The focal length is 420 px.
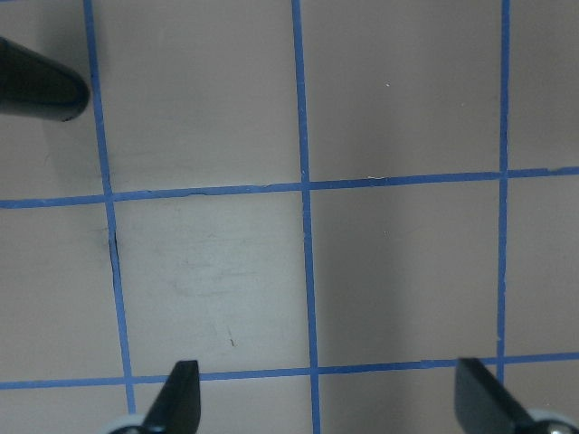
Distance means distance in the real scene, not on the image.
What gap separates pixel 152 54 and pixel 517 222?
48.6 cm

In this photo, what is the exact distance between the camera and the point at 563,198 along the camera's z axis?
51.2cm

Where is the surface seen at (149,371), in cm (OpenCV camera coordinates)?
(-18.6, 20.1, 54.2)

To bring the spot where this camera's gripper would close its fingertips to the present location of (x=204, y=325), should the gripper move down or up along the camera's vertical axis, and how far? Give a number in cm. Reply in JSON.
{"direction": "down", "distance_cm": 8.1}

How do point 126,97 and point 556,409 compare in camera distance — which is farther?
point 556,409

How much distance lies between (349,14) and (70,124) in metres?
0.356

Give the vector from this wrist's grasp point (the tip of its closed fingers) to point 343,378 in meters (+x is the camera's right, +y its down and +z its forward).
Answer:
(0.053, 0.152, 0.383)

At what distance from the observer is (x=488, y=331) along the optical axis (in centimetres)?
53.4

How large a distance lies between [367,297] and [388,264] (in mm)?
49

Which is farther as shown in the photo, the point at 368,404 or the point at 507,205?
the point at 368,404

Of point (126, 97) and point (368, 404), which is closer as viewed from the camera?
point (126, 97)

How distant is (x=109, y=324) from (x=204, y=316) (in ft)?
0.400

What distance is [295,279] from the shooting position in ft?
1.727

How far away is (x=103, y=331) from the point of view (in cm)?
53.5

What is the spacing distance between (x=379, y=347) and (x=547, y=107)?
35.9 centimetres

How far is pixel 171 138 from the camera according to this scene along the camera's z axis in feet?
1.654

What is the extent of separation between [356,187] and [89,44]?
0.359m

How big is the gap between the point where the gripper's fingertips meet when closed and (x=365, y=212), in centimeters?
36.8

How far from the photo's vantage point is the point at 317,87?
49.6 cm

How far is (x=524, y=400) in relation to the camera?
0.547 meters

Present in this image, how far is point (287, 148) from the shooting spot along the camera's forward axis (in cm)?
50.5

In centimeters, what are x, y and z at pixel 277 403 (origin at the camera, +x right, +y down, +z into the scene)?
(-2.1, 24.6, 54.8)

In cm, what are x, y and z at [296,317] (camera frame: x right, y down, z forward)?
(0.3, 12.9, 53.3)

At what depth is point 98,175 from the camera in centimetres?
51.0

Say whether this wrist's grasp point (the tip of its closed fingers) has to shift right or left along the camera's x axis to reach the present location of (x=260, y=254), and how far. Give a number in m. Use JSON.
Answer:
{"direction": "left", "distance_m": 0.054}
